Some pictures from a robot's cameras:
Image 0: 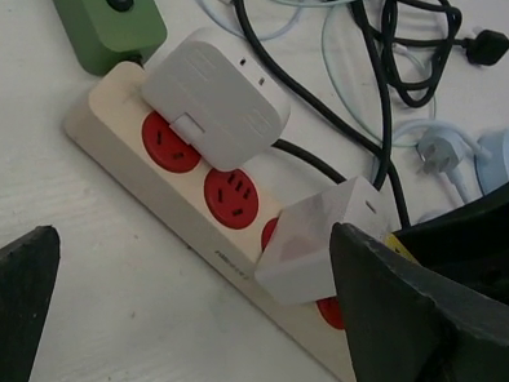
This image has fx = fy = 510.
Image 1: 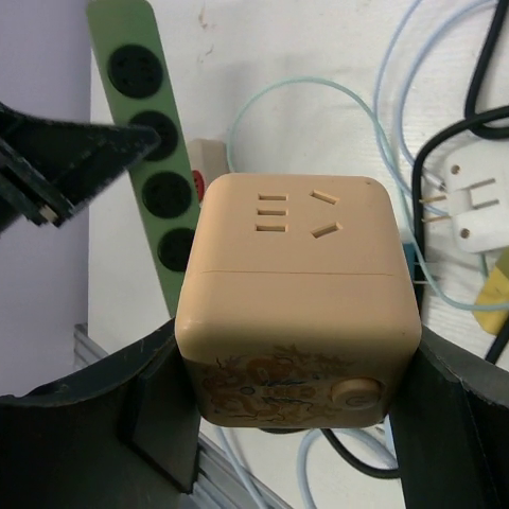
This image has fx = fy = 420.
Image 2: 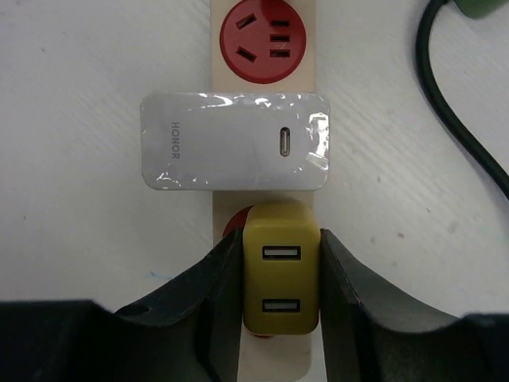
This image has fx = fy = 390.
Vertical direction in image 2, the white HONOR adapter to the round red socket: up.
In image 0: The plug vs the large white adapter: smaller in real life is the plug.
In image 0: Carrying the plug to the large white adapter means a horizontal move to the left in the frame.
